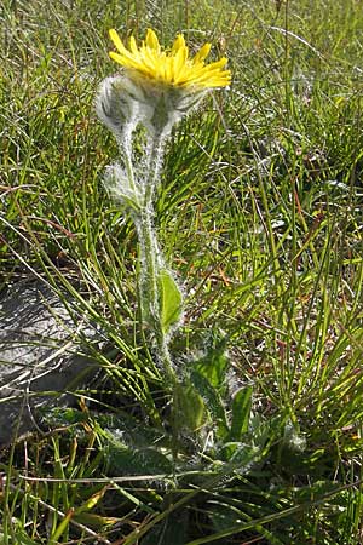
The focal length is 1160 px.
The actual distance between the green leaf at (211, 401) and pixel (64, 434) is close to 2.5in.
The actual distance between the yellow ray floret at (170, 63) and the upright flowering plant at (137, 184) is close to 2.6in.
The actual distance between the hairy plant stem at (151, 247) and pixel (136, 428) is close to 2.9in.
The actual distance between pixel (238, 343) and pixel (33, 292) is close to 4.2in.
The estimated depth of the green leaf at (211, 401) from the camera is 17.7in.
